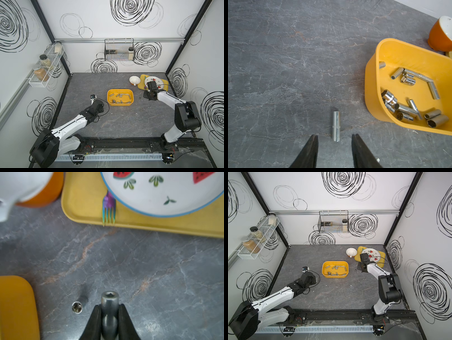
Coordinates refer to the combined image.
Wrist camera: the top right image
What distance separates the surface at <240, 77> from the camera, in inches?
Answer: 6.3
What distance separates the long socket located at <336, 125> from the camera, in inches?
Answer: 6.7
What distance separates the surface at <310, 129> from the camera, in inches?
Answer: 6.6
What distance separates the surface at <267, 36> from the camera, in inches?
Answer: 7.8
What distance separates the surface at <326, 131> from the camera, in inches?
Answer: 6.8
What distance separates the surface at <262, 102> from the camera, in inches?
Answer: 6.2
